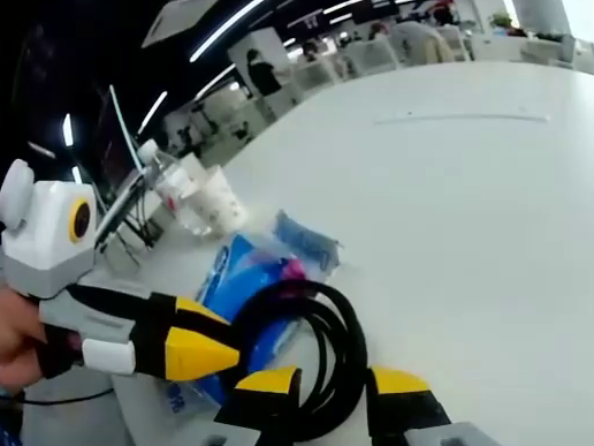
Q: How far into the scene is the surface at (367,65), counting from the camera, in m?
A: roughly 2.224 m
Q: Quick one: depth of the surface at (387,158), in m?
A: roughly 0.277 m
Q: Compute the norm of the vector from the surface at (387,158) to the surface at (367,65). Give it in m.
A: roughly 2.658 m
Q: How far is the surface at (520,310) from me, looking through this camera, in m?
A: roughly 0.089 m
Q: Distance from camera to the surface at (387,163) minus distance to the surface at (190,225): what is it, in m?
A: roughly -0.095 m
